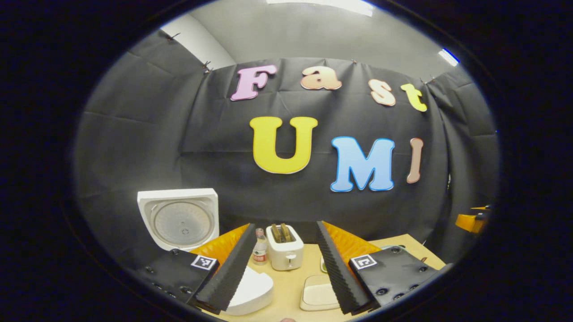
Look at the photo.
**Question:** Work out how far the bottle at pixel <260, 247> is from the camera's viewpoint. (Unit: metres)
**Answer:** 0.506m

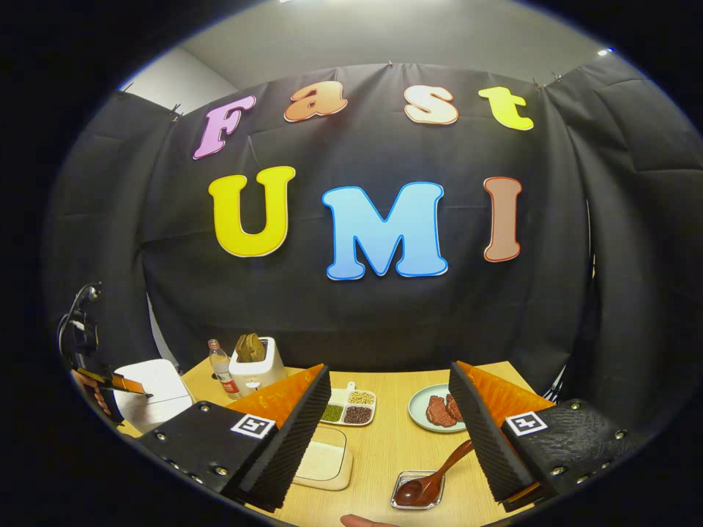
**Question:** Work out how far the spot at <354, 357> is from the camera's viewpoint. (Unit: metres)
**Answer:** 0.703m

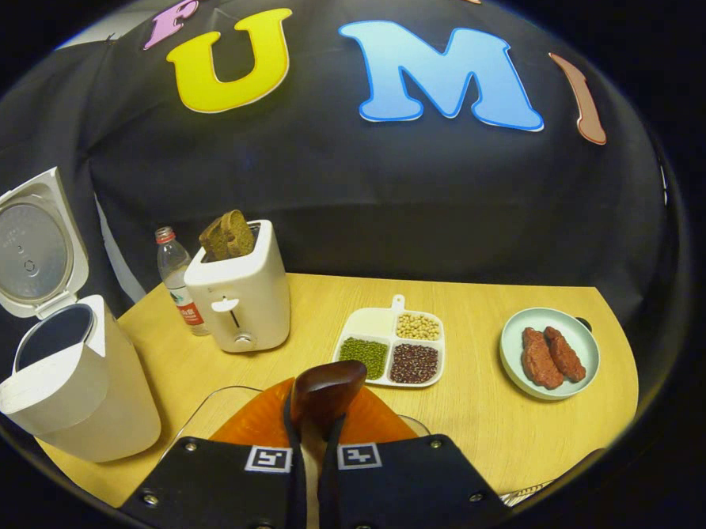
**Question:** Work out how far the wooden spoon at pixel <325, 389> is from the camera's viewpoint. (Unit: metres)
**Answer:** 0.083m

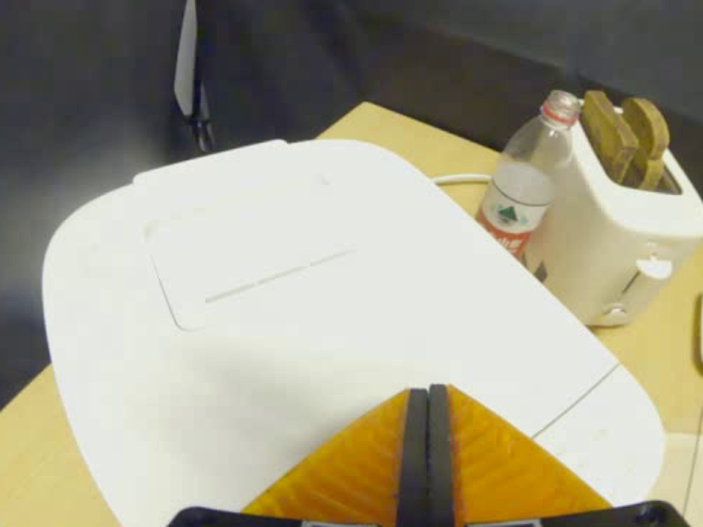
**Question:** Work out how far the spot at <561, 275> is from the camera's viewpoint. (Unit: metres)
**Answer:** 0.444m

